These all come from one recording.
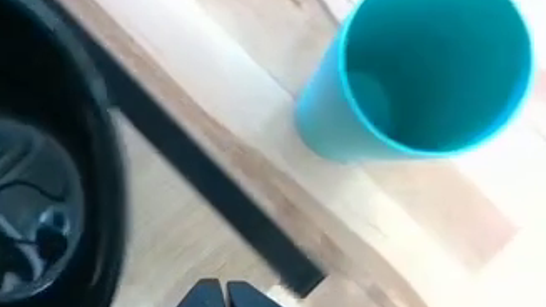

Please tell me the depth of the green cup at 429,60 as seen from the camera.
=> ~30.1 cm.
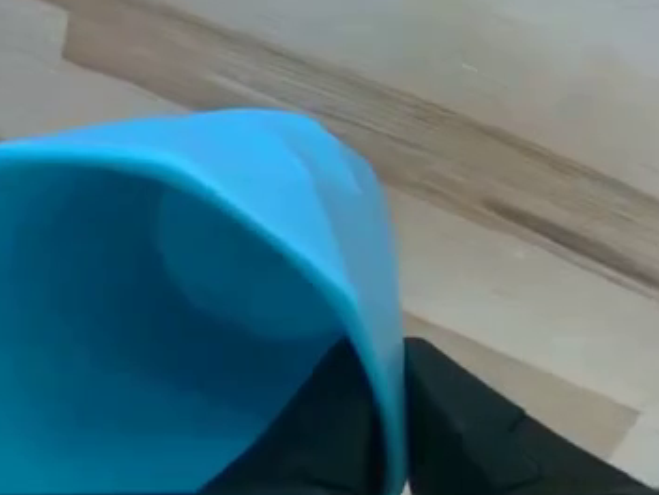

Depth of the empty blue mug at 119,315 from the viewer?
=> ~14.4 cm.
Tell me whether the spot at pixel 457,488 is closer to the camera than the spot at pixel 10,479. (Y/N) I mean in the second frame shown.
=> Y.
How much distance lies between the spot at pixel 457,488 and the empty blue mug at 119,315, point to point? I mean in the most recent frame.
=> ~9.8 cm.
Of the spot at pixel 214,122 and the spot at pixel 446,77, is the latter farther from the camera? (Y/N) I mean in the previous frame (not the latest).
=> N.
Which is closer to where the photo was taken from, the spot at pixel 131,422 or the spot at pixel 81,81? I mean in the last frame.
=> The spot at pixel 131,422.
